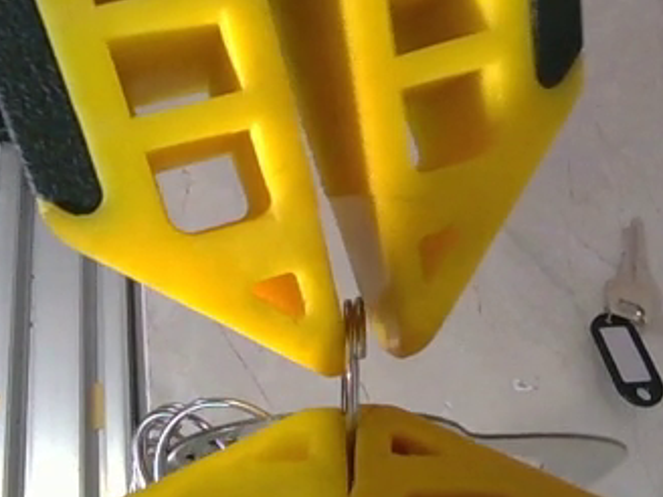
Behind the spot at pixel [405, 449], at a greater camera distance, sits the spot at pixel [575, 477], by 26.3 cm.
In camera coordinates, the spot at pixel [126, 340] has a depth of 35.7 cm.
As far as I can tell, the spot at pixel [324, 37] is 8.4 cm from the camera.
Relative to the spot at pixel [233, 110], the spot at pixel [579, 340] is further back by 29.9 cm.
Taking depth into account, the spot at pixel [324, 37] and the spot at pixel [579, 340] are 31.8 cm apart.
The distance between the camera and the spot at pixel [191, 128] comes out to 7.4 cm.
